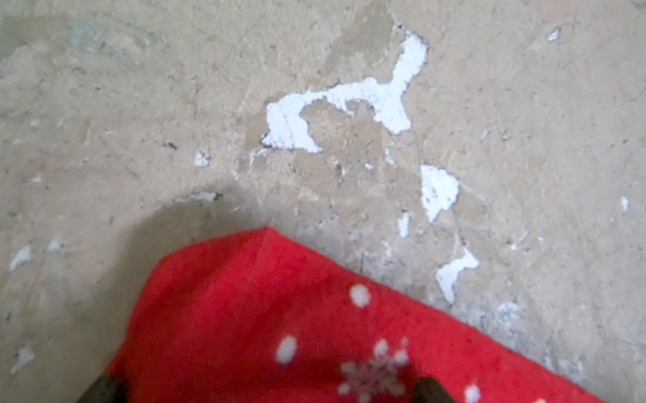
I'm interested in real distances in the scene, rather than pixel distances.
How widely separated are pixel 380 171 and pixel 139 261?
0.070 metres

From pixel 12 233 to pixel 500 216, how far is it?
13.4 cm

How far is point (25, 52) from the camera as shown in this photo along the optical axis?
0.099 metres

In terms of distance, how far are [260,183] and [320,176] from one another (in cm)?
1.7

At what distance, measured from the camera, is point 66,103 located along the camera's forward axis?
0.101 m

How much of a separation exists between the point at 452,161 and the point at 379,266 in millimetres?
40

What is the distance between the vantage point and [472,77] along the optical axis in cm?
15.1

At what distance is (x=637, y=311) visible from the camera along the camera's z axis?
162 millimetres

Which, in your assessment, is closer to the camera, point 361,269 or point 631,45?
point 361,269

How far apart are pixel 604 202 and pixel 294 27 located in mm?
119

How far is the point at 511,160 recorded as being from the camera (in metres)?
0.152

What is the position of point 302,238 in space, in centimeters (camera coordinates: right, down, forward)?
(-0.6, 0.9, 12.1)

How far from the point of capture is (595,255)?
159 millimetres

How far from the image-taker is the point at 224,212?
11.3 cm

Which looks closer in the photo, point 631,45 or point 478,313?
point 478,313

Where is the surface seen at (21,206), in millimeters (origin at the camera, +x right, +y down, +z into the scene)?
(-69, 1, 95)

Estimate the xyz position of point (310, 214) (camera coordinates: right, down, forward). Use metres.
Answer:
(-0.004, 0.003, 0.122)

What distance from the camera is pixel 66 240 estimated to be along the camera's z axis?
0.322 ft

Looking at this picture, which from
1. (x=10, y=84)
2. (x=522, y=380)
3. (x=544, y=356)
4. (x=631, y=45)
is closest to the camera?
(x=10, y=84)

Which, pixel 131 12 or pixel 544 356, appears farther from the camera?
pixel 544 356

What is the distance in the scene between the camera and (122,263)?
102 millimetres

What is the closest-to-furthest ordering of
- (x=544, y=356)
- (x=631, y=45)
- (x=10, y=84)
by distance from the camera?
(x=10, y=84) < (x=544, y=356) < (x=631, y=45)
